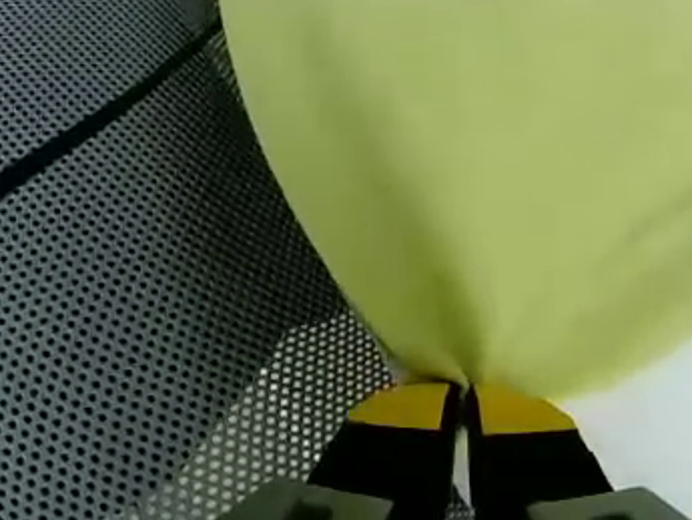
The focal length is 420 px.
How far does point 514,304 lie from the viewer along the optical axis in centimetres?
10.9

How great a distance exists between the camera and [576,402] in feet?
0.346

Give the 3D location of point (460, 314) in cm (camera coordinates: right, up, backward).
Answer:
(3.1, -1.6, -11.5)

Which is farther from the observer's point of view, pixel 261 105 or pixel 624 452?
pixel 261 105

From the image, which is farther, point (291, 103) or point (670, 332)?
point (291, 103)

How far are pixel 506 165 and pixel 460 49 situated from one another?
3.9cm

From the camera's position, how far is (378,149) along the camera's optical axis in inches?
4.86

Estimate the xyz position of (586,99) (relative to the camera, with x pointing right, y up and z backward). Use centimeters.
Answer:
(6.7, 4.5, -9.9)

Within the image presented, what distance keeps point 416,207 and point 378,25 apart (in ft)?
0.203

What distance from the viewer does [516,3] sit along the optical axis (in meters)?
0.105

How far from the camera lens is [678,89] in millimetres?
86

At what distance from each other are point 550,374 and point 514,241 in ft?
0.129

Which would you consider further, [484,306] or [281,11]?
[281,11]

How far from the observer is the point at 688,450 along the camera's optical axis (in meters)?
0.093

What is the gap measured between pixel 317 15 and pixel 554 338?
13.0 cm

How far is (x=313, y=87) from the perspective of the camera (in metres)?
0.132

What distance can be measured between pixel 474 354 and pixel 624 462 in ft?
0.208

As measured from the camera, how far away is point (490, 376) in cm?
11.1

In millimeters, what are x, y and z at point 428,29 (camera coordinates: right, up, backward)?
(23, 72, -117)

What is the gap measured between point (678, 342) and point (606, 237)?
0.039 meters

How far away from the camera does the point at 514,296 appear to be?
0.357 ft
